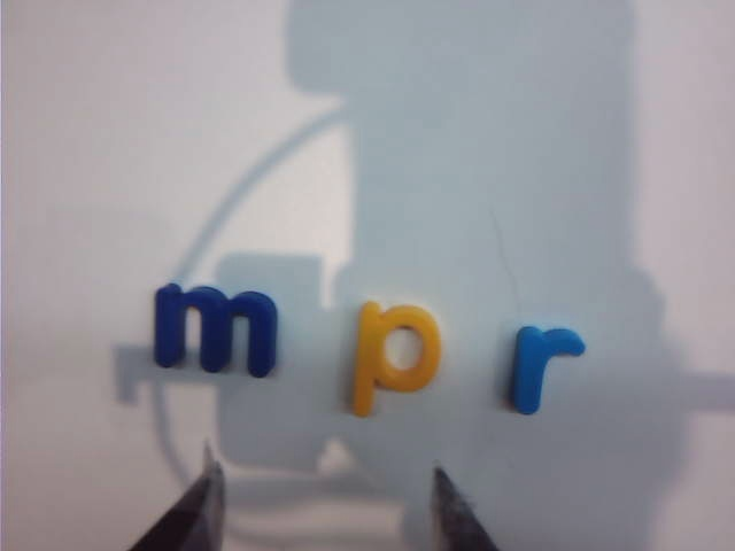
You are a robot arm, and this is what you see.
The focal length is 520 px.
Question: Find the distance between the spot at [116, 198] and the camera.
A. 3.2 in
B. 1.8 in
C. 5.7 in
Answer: C

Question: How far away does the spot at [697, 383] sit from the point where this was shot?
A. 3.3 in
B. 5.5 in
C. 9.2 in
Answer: B

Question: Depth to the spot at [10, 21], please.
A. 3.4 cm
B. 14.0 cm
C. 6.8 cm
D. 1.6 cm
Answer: B

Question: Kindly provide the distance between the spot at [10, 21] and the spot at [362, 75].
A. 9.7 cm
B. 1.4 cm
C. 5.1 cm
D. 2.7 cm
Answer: A

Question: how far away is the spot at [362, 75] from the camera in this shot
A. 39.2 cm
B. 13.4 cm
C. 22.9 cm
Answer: B

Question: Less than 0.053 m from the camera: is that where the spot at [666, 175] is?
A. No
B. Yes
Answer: A

